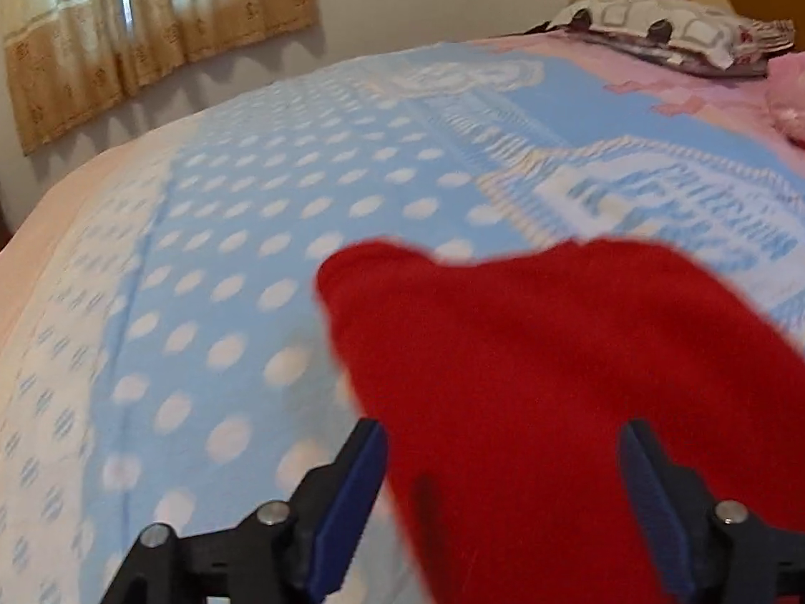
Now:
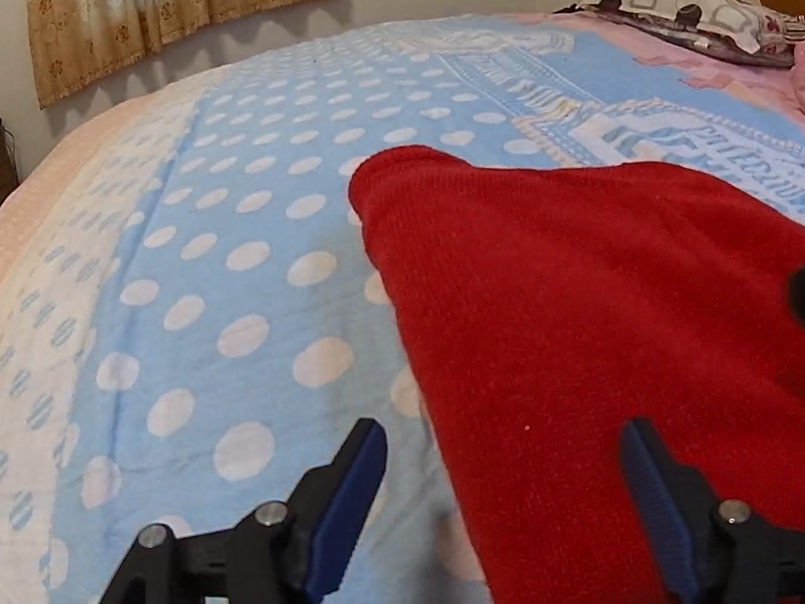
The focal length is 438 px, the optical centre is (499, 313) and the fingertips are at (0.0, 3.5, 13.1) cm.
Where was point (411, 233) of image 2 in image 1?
[376, 340]
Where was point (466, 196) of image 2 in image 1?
[426, 297]
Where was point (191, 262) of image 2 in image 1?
[174, 355]
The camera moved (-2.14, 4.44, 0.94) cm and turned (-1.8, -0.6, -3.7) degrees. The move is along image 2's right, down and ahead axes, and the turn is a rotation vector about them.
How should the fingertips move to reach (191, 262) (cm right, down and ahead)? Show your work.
Match in image 1: (174, 355)
Lens distortion: too large to triangulate
Depth by eye ≈ 25.5 cm
Right of the camera ≈ -22.0 cm
Down from the camera ≈ -3.6 cm
From the fingertips = (right, down, depth) - fingertips = (-22.0, -3.6, 25.5) - (0.0, 3.5, 13.1) = (-22.0, -7.1, 12.4) cm
Would the fingertips close on that exact spot? no
